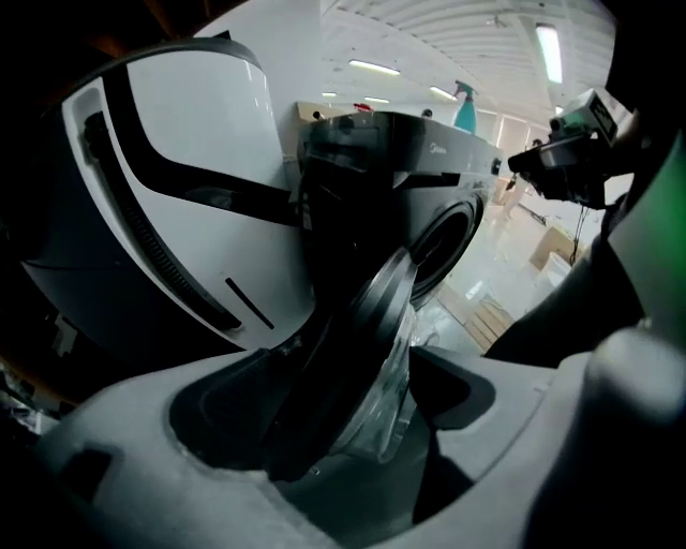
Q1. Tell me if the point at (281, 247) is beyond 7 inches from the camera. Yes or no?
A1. Yes

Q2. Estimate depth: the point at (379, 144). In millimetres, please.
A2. About 211 millimetres.

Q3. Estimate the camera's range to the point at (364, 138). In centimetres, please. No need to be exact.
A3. The depth is 23 centimetres.

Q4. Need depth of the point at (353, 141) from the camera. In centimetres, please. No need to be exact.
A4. The depth is 26 centimetres.

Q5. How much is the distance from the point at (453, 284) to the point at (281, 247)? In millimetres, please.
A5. Approximately 1586 millimetres.

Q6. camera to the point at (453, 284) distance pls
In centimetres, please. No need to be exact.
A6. Its depth is about 137 centimetres.

